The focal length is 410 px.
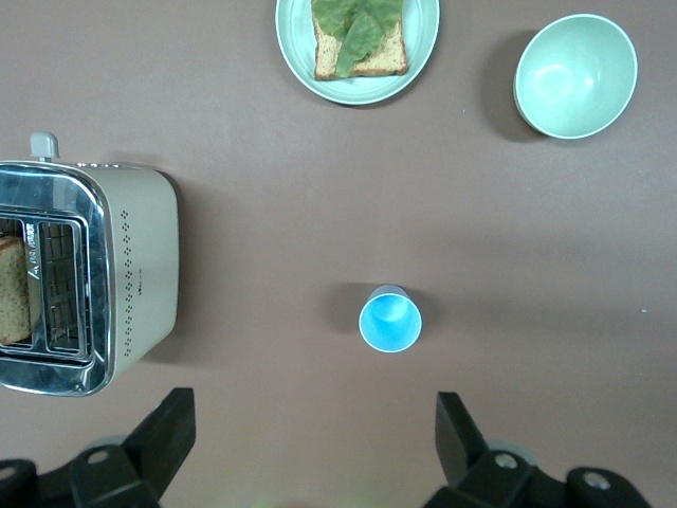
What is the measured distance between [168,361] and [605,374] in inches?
25.61

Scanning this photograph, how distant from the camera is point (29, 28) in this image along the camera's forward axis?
538 millimetres

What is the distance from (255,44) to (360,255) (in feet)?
1.014

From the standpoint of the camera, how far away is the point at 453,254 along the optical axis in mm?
569

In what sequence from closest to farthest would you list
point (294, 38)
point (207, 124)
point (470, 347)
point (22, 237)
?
point (22, 237)
point (294, 38)
point (207, 124)
point (470, 347)

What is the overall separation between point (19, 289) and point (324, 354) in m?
0.378

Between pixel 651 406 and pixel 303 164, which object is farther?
pixel 651 406

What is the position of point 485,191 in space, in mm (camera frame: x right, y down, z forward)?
(192, -91, 549)

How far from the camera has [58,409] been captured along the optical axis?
2.137 feet

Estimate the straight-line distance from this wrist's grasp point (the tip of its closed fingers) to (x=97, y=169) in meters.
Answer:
0.403

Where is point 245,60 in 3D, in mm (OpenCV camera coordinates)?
(-125, -258, 532)

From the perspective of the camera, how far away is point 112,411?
64.8 cm

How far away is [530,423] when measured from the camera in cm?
61.4

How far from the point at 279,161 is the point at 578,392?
1.789 feet

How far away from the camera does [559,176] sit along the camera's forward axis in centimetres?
54.0

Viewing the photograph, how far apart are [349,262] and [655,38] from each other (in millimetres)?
472

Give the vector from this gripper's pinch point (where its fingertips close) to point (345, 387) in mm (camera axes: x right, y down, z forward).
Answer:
(16, 133, 455)

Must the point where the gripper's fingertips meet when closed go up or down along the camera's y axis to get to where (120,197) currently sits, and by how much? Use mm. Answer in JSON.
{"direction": "up", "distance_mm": 127}

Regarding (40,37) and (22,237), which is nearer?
(22,237)

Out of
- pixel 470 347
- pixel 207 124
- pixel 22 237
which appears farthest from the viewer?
pixel 470 347

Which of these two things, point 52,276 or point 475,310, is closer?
point 52,276

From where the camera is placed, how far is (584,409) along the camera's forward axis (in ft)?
1.984

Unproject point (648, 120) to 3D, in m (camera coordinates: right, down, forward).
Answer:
(0.393, -0.177, 0.520)

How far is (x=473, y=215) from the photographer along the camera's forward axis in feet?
1.826

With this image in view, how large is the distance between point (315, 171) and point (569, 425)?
531 millimetres

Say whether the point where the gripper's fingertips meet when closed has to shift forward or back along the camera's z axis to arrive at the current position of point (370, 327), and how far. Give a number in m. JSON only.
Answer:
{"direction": "forward", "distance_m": 0.389}

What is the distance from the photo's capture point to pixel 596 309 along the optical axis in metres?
0.574
